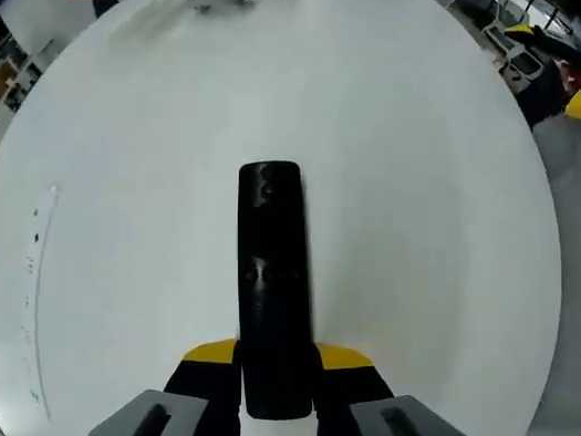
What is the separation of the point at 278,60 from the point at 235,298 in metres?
0.21

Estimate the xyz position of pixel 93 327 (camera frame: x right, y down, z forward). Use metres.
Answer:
(-0.155, 0.086, 0.121)

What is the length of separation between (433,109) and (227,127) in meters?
0.19

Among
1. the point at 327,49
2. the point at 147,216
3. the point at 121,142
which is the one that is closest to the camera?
the point at 147,216

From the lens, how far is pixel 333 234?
14.3cm

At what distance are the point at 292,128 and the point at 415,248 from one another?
4.79 inches

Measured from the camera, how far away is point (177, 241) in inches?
5.57

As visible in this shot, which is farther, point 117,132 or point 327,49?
point 327,49

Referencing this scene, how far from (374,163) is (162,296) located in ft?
0.57

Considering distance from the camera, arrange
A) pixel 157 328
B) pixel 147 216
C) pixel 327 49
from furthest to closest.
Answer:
pixel 327 49
pixel 147 216
pixel 157 328

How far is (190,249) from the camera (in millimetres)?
140

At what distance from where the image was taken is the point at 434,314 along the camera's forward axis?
0.416 feet

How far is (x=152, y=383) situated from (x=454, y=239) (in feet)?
0.79

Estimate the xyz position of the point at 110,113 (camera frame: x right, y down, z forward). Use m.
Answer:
(-0.196, -0.117, 0.181)

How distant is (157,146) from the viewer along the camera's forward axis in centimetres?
16.4

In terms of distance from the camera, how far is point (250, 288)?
113mm

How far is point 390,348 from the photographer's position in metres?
0.12

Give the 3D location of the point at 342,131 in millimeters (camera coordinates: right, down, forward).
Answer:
(40, -66, 166)

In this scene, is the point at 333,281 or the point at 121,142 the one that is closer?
the point at 333,281

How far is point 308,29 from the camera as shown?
213 mm

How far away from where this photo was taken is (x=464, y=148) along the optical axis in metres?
0.17

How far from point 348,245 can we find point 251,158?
0.09m

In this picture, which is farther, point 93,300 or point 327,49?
point 327,49
